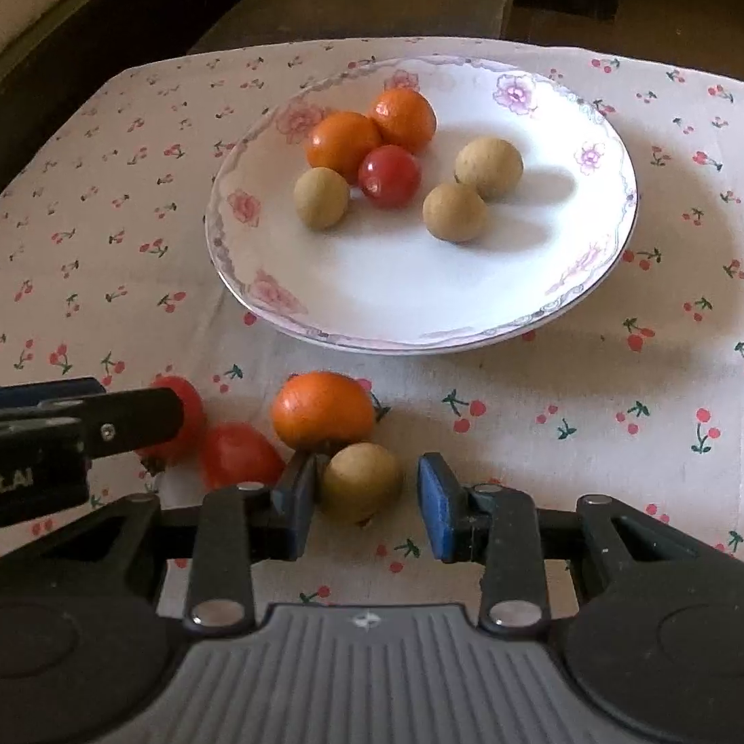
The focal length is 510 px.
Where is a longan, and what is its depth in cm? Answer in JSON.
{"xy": [362, 480], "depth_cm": 13.4}
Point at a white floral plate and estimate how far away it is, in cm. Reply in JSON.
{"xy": [430, 296], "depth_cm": 20.3}
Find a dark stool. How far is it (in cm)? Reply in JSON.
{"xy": [362, 7], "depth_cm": 37.4}
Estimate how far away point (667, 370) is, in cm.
17.3
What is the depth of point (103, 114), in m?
0.350
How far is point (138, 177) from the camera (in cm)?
29.1
